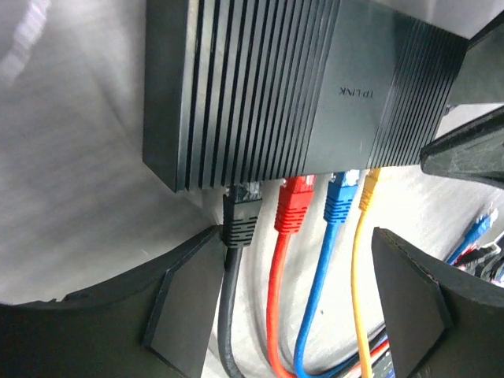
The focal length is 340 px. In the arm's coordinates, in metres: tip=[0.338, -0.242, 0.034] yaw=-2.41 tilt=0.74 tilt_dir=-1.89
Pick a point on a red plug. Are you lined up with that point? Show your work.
Red plug: pixel (295, 194)
Spot straight below the gripper: (289, 225)
Error right in the image ≈ 0.002 m
Error up in the image ≈ 0.016 m
Image right, in the arm's axes = (cos(yaw), sin(yaw)) = (cos(-2.41), sin(-2.41)) = (-0.744, -0.668)
Image up, in the arm's axes = (-sin(yaw), cos(yaw)) = (0.668, -0.744)
Move = error right × image right + error up × image up = 0.002 × (-0.744, -0.668) + 0.016 × (0.668, -0.744) = (0.009, -0.013) m
Goal = tip + move = (0.338, -0.242) + (0.009, -0.013) = (0.347, -0.255) m
Length of the move = √(0.009² + (-0.013)²) = 0.016 m
Lined up (within 0.02 m)? 0.016 < 0.02, so yes
